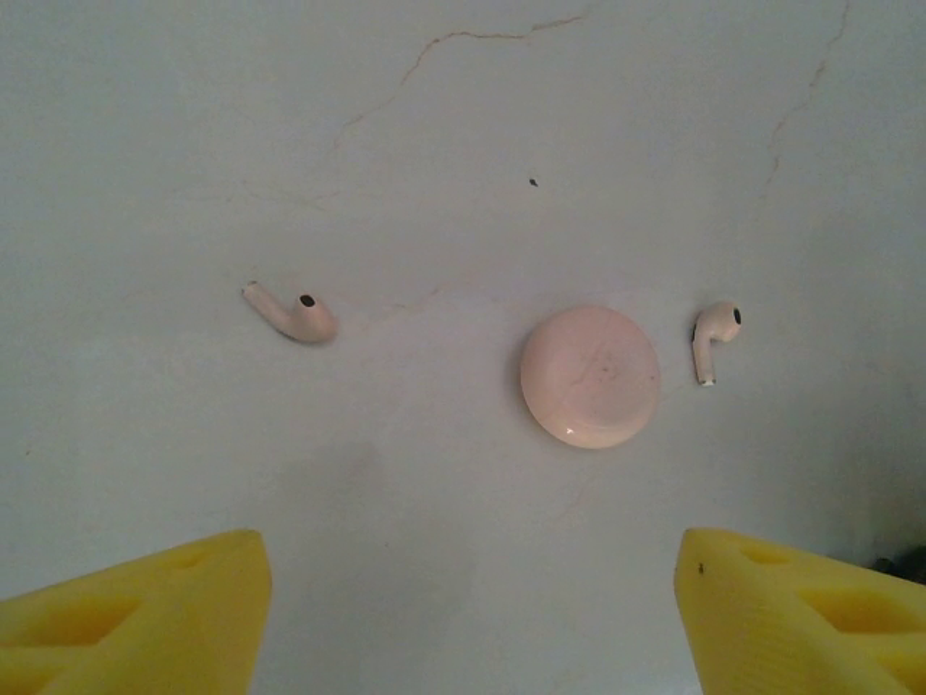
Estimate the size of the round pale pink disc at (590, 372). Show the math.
True size ≈ 4.7 cm
Edge pixels: (590, 307), (590, 448)
Apparent size = 448 - 307 = 141 px
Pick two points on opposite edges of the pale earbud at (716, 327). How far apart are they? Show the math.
True size ≈ 2.9 cm
Edge pixels: (696, 372), (728, 302)
Apparent size = √((728 - 696)² + (372 - 302)²) = 77 px
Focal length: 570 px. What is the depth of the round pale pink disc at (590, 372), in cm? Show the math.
Depth = focal length · true size / apparent size = 570 · 4.7 / 141 = 19.0 cm
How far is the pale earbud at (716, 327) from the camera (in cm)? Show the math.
Depth = focal length · true size / apparent size = 570 · 2.9 / 77 = 21.5 cm
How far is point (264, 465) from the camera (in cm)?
17.9
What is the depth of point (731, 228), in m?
0.24
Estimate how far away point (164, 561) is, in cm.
8.3
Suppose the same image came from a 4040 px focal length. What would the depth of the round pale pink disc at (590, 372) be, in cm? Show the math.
Depth = focal length · true size / apparent size = 4040 · 4.7 / 141 = 134.7 cm
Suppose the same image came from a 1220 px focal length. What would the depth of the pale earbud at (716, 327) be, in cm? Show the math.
Depth = focal length · true size / apparent size = 1220 · 2.9 / 77 = 45.9 cm
